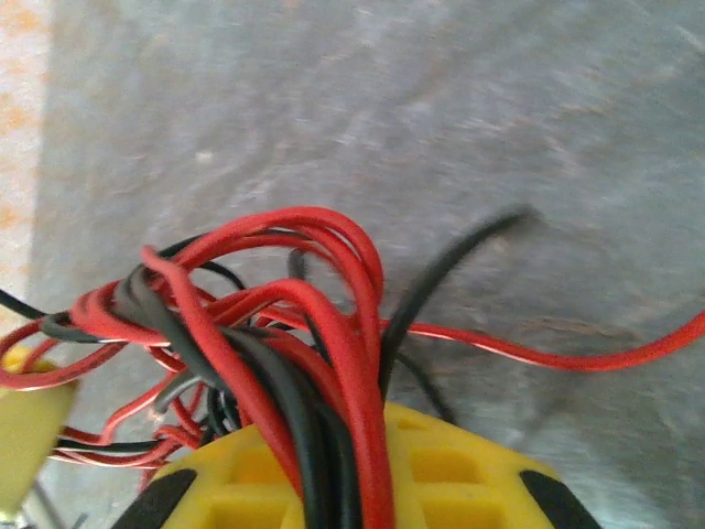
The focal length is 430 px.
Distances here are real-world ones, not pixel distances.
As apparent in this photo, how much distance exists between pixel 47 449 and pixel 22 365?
26 mm

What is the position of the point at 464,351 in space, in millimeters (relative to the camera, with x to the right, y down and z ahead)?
(31, 26, 123)

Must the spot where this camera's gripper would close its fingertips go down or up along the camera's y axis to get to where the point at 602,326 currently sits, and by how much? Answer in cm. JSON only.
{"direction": "up", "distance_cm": 2.0}

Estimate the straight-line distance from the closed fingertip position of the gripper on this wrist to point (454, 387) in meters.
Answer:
0.04

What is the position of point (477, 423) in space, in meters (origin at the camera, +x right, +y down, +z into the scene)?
(0.033, 0.045, 0.119)

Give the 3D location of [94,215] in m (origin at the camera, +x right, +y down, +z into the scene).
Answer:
(-0.232, -0.040, 0.378)

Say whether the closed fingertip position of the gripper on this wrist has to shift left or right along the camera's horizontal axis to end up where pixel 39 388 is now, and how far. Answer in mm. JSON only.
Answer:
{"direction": "left", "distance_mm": 92}

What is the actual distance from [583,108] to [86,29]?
1.702 ft

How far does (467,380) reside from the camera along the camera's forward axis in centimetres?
12.2

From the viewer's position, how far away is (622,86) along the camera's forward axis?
100mm

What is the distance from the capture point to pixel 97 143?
386 millimetres

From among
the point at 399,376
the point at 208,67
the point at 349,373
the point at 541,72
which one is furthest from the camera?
the point at 208,67

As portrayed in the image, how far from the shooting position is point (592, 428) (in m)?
0.10

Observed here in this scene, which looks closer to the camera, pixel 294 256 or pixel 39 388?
pixel 39 388

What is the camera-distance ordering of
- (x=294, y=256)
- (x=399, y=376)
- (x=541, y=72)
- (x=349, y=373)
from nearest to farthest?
(x=349, y=373)
(x=541, y=72)
(x=399, y=376)
(x=294, y=256)

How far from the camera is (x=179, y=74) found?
27.4 cm

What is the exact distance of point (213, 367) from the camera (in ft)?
0.21

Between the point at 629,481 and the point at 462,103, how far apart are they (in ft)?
0.35

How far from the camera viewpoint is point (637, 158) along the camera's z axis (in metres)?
0.10

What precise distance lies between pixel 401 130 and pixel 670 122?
0.249ft

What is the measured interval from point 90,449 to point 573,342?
5.97 inches

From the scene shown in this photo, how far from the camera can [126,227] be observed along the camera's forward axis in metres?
0.32

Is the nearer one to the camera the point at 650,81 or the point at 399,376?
the point at 650,81

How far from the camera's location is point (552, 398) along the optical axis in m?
0.11

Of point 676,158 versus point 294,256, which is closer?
point 676,158

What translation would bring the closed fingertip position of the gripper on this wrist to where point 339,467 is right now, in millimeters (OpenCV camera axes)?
(-3, -8, -36)

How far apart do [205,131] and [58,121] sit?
0.38m
